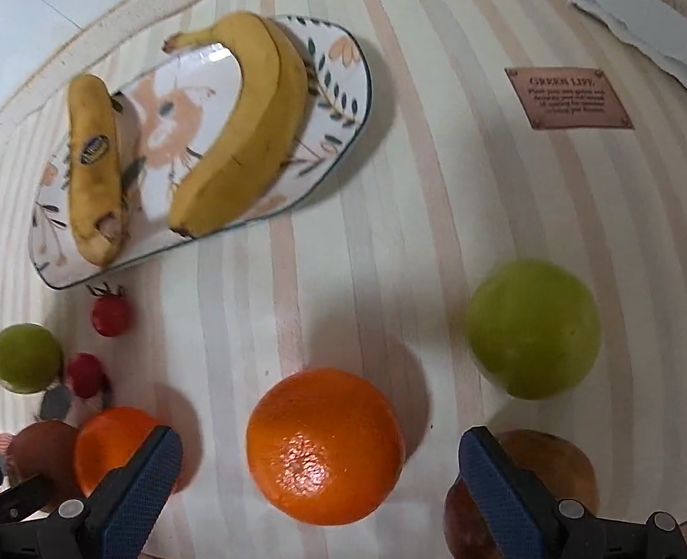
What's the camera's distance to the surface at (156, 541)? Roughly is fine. About 7 inches.
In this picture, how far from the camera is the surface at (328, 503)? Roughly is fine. About 5 inches.
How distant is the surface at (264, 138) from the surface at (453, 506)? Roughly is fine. About 7 inches.
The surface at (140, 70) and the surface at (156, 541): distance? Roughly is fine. About 15 inches.
